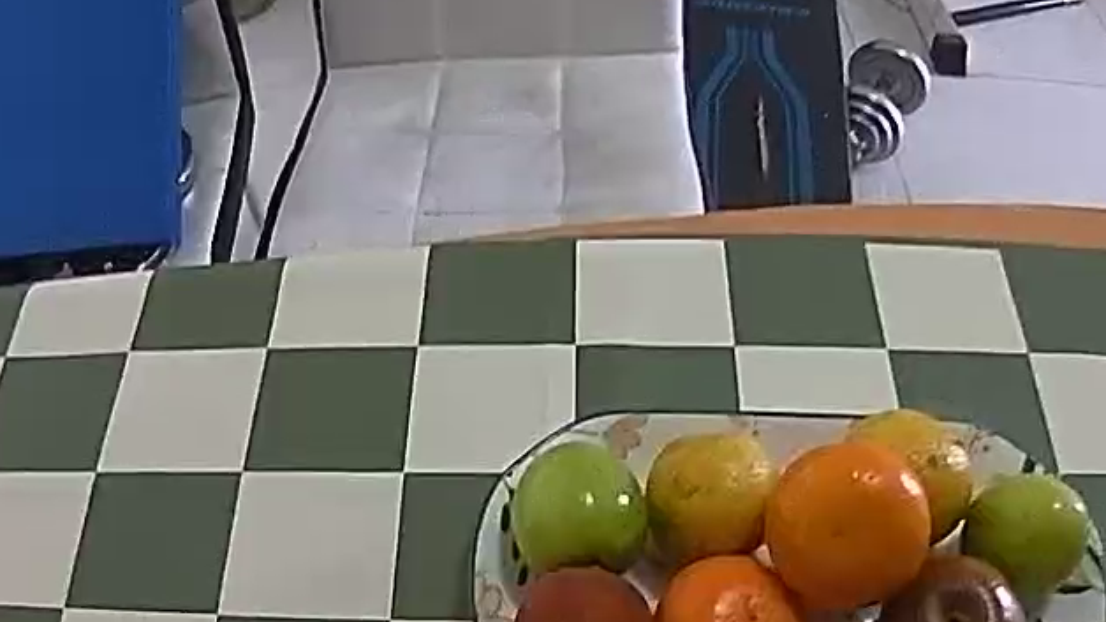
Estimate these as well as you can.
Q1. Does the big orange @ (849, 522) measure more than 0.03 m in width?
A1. yes

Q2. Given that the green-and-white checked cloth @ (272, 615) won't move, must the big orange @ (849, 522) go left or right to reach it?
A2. left

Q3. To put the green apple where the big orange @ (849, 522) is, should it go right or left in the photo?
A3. right

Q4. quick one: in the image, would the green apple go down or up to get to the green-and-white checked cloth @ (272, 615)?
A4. down

